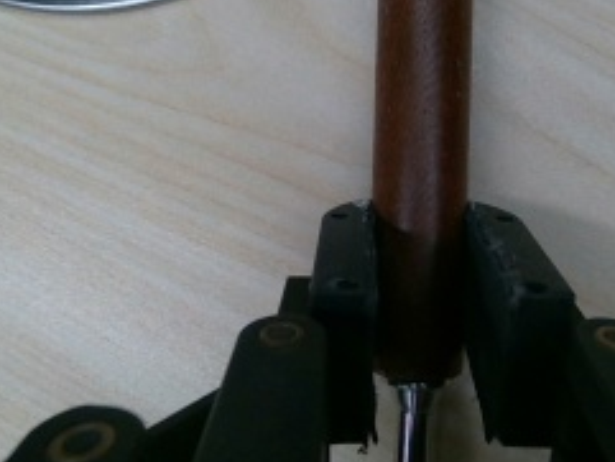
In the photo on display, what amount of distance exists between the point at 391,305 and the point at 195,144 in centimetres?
5.9

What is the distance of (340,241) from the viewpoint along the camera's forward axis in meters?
0.08

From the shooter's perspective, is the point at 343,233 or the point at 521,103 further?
the point at 521,103

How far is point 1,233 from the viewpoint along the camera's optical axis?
130 millimetres

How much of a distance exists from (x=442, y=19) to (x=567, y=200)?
4.7 cm

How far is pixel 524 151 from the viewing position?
4.23 inches

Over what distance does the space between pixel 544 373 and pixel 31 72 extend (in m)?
0.12

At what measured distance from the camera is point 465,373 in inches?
3.81

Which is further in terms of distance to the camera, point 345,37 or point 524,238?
point 345,37

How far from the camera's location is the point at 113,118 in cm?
12.5

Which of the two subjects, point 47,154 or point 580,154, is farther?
point 47,154

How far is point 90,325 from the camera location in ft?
0.41

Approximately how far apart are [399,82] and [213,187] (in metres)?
0.05

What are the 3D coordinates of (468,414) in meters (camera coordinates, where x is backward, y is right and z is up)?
(-0.110, 0.032, -0.037)

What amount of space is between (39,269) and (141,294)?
24 mm

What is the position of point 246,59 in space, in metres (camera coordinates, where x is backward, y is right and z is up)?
(-0.119, -0.013, 0.037)

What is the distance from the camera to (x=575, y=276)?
0.347ft

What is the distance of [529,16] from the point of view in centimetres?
10.7

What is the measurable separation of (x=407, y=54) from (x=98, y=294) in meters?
0.08

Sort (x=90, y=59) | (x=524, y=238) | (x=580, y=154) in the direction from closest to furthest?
(x=524, y=238)
(x=580, y=154)
(x=90, y=59)

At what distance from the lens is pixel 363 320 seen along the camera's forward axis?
7.1 cm

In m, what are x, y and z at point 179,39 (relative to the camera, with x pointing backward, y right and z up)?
(-0.122, -0.027, 0.042)

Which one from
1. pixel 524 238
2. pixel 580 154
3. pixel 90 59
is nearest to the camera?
pixel 524 238
